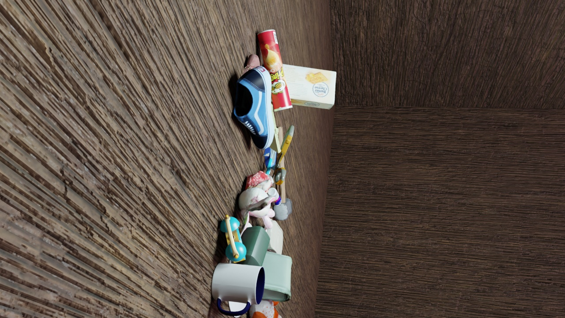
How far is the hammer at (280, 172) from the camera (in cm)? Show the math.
Edge pixels: (287, 129), (284, 220)
True size across the view: about 31.6 cm
Size in pixels = sqrt((287 - 284)^2 + (220 - 129)^2) = 91 px
Focal length: about 410 px
Depth = focal length * true size / size in pixels = 410 * 31.6 / 91 = 142.4 cm
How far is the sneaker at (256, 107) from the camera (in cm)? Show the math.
Edge pixels: (253, 67), (261, 149)
True size across the view: about 19.9 cm
Size in pixels = sqrt((261 - 253)^2 + (149 - 67)^2) = 82 px
Depth = focal length * true size / size in pixels = 410 * 19.9 / 82 = 99.5 cm
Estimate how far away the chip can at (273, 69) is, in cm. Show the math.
Edge pixels: (265, 30), (283, 109)
True size across the view: about 22.3 cm
Size in pixels = sqrt((283 - 265)^2 + (109 - 30)^2) = 81 px
Depth = focal length * true size / size in pixels = 410 * 22.3 / 81 = 112.9 cm
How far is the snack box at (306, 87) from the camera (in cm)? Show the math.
Edge pixels: (284, 80), (336, 80)
True size across the view: about 15.3 cm
Size in pixels = 336 - 284 = 52 px
Depth = focal length * true size / size in pixels = 410 * 15.3 / 52 = 120.6 cm
